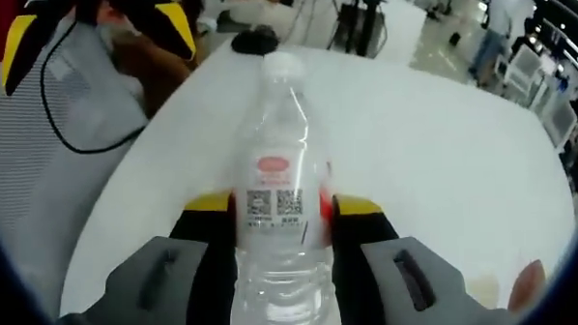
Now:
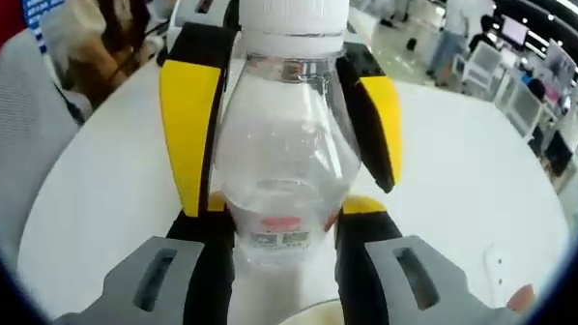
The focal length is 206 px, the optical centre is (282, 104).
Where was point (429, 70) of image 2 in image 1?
[472, 68]
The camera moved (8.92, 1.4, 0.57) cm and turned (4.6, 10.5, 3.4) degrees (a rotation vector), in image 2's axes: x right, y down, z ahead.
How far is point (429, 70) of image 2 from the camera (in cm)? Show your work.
In image 1: (472, 68)
Lens distortion: too large to triangulate
Depth by eye ≈ 271.4 cm
